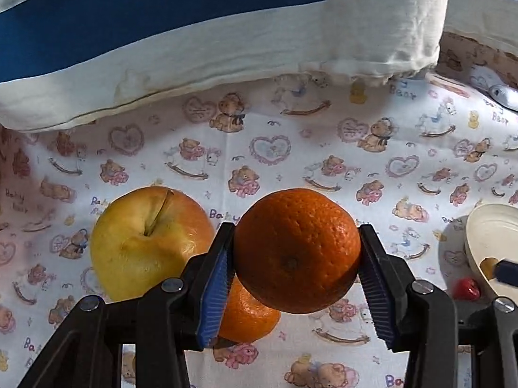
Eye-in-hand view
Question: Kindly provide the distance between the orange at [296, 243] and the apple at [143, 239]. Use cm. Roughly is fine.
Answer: 10 cm

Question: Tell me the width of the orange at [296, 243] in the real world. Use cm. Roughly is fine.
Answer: 5 cm

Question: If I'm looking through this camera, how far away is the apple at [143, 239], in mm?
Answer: 145 mm

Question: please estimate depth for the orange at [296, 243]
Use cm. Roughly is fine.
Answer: 9 cm

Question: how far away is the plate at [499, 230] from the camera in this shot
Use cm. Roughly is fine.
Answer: 29 cm

